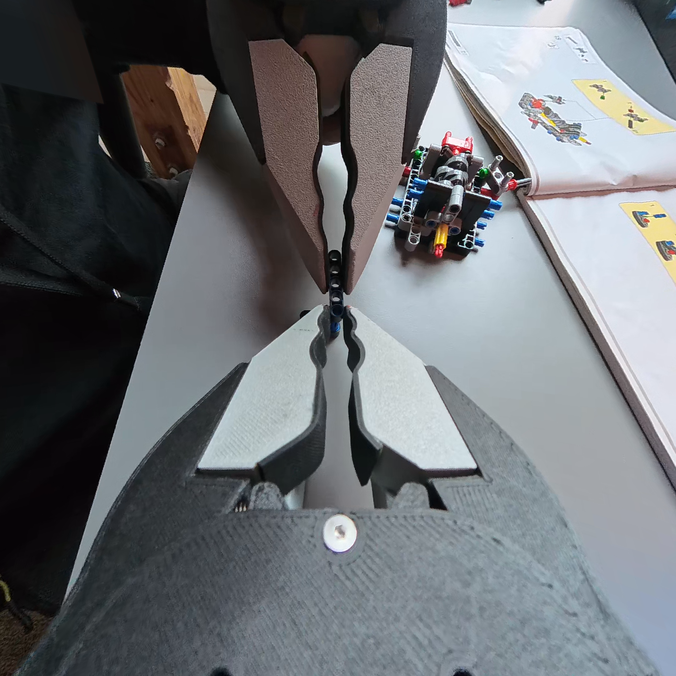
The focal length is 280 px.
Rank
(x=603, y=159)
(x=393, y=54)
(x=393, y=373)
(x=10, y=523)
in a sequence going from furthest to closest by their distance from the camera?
(x=603, y=159)
(x=10, y=523)
(x=393, y=54)
(x=393, y=373)

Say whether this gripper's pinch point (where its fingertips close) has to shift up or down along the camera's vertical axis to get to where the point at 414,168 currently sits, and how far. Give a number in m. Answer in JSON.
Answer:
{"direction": "up", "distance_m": 0.118}

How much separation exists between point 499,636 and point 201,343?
0.16 m

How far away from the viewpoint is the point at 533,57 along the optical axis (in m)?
0.31

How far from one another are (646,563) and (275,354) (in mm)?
211

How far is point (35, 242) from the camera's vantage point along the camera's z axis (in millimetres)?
140

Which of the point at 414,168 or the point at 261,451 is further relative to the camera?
the point at 414,168

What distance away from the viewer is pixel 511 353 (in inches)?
7.05

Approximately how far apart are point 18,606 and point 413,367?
12.61 inches

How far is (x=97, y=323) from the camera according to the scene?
0.586 feet

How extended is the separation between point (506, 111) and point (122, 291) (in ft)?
1.14

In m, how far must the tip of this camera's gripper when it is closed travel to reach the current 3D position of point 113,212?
0.18

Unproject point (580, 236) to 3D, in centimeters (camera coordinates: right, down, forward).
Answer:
(18.4, -7.7, 21.5)

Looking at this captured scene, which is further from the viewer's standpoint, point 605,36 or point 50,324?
point 605,36

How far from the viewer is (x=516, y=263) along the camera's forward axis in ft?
0.68

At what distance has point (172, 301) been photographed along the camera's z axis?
171 mm

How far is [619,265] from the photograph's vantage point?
0.21 metres

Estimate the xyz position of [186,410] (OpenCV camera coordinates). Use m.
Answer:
(-0.080, 0.038, 0.149)

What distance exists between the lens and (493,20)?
33.8 centimetres

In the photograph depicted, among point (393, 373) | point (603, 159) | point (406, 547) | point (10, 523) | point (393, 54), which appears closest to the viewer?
point (406, 547)

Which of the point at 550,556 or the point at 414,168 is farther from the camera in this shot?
the point at 414,168

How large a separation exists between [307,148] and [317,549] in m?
0.14

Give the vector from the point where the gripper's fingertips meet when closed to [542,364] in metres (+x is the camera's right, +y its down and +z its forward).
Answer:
(0.129, 0.031, 0.025)

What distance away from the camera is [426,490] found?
6.2 centimetres

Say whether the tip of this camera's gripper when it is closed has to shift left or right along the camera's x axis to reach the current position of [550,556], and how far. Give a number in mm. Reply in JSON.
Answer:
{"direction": "right", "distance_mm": 38}

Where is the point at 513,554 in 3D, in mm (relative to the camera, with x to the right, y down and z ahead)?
(29, 36, 47)

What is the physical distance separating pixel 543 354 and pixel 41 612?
1.255 ft
